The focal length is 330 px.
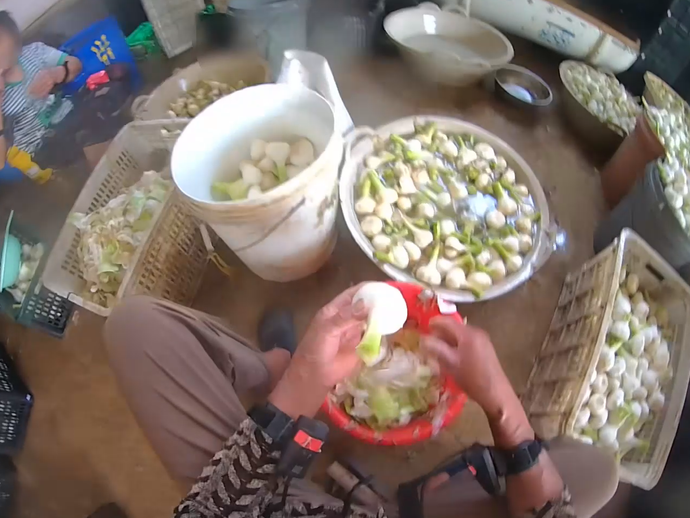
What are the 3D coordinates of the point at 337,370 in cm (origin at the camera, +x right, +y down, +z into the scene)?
(-0.9, 12.8, 36.6)

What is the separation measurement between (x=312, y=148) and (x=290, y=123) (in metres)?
0.085

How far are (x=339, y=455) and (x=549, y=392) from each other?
20.75 inches

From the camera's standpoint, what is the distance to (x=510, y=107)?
1.190 m

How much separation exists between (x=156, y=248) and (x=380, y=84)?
0.970m

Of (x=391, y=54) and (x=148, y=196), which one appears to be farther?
(x=391, y=54)

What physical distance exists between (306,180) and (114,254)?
490mm

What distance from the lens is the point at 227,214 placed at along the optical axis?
50.6 cm

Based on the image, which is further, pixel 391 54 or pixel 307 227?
pixel 391 54

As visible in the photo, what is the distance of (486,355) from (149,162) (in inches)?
39.40

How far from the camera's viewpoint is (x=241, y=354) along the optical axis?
54.2 centimetres

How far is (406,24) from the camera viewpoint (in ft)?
3.875

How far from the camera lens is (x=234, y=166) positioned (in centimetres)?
75.3

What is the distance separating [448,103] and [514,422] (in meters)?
1.162

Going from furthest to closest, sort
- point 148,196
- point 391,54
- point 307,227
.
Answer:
point 391,54, point 148,196, point 307,227

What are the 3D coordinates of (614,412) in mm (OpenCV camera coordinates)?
(575, 305, 470)

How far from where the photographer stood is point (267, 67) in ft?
3.243

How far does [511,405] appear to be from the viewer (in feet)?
1.014

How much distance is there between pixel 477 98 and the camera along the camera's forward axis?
1149 mm

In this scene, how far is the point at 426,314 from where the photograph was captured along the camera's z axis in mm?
591

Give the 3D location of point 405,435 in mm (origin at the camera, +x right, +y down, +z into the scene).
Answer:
(102, 291, 488)

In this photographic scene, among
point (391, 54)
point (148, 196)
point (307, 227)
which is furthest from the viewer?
point (391, 54)
